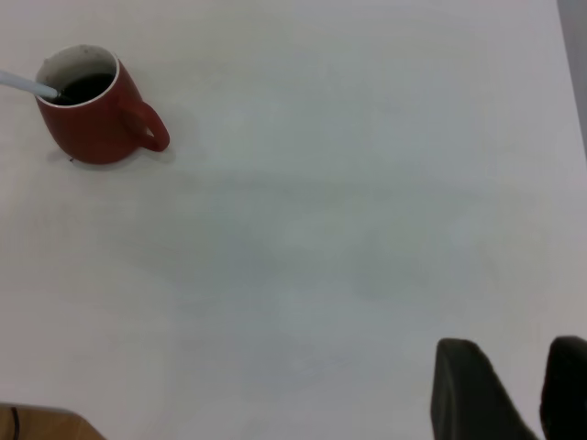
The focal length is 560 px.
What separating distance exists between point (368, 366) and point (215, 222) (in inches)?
7.71

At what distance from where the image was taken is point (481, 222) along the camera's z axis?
53.7 cm

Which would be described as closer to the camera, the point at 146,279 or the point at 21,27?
the point at 146,279

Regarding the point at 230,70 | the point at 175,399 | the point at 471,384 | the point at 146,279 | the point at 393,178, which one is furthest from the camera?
the point at 230,70

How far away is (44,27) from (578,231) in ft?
2.069

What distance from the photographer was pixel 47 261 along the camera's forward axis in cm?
52.0

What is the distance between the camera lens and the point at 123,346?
0.479 meters

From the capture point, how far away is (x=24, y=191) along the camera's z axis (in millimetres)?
557

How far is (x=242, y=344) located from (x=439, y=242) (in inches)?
8.13

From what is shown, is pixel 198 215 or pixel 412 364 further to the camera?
pixel 198 215

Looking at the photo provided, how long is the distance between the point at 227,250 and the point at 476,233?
0.236 m

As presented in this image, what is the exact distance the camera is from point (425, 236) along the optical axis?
52.9 cm

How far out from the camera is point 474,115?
0.602m

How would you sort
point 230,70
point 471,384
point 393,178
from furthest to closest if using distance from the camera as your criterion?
point 230,70, point 393,178, point 471,384

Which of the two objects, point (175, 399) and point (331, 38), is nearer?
point (175, 399)

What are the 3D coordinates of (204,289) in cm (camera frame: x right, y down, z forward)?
(-7.6, 5.8, 50.4)

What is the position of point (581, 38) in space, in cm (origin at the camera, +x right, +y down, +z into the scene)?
(35.6, -22.8, 68.4)

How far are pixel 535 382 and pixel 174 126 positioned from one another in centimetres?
42.2

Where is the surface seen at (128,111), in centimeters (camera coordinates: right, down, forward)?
(-14.6, -10.4, 51.3)

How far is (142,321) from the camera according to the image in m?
0.490

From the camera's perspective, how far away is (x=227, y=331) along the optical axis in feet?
1.590

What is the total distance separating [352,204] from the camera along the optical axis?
54.7cm

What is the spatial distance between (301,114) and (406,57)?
0.485 feet
